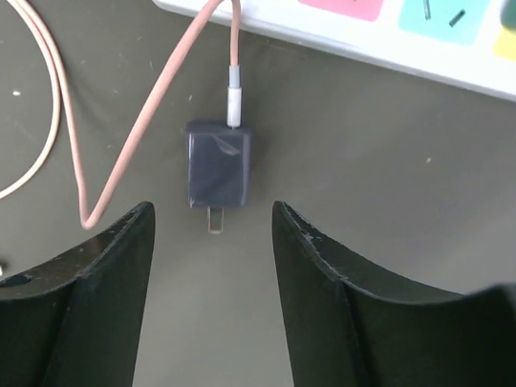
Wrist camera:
If the power strip near (436, 29) were shoved sideways into the plug near (217, 147), which side of the power strip near (436, 29) would take the hit, right or left, as the camera sees it? -> Left.
Calling sorted(objects, key=lambda o: o.y) on pixel coordinates with y pointing down, which is last, the plug near (217, 147) or the power strip near (436, 29)? -> The plug.
If the robot turned its wrist camera as little as possible so that the power strip near (436, 29) just slipped out of view, would it turn right or left? -> Left.
